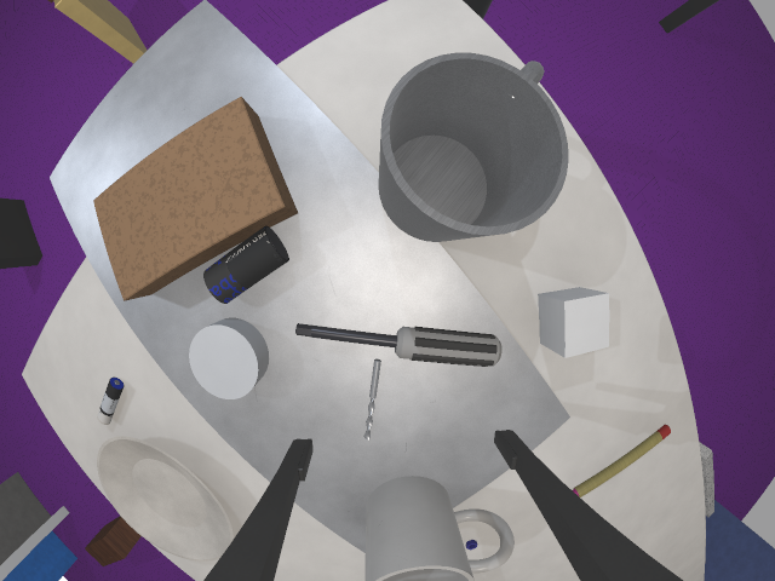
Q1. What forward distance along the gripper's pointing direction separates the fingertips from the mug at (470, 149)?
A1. approx. 4.1 inches

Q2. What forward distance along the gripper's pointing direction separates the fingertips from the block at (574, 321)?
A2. approx. 3.0 inches

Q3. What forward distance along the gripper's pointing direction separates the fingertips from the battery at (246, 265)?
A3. approx. 3.4 inches

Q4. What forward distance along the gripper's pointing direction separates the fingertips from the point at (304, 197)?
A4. approx. 4.4 inches

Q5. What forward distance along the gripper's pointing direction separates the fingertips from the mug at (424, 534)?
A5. approx. 1.9 inches

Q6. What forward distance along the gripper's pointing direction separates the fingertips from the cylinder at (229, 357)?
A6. approx. 3.5 inches

